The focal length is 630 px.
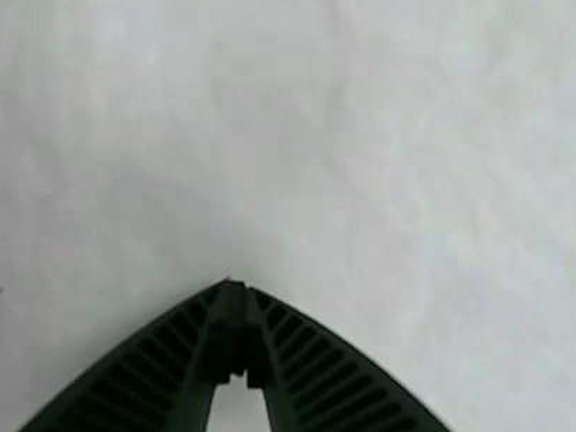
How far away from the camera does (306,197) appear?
0.12m

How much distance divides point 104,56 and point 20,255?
1.72 inches

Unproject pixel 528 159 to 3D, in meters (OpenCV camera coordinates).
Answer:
(0.045, -0.011, 0.121)

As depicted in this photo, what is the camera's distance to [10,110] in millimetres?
125

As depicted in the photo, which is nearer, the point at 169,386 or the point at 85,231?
the point at 169,386

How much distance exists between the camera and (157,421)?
0.09 meters

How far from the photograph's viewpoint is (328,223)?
0.12 m

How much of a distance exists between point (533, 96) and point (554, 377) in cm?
5.5

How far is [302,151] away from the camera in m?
0.12

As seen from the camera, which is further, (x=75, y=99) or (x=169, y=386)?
(x=75, y=99)

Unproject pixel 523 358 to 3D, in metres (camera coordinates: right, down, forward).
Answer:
(0.046, 0.028, 0.127)

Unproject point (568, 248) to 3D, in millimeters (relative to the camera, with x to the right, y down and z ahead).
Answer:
(53, 6, 123)

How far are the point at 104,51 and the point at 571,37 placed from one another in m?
0.09

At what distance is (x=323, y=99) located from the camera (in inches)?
4.76

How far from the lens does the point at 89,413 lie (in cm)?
9.3

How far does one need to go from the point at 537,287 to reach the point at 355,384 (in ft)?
0.15

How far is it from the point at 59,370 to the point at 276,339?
0.05 meters

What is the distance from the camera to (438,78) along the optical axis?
119mm

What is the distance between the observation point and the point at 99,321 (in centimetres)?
13.0

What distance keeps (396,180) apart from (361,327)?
0.099ft

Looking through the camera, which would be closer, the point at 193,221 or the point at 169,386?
the point at 169,386
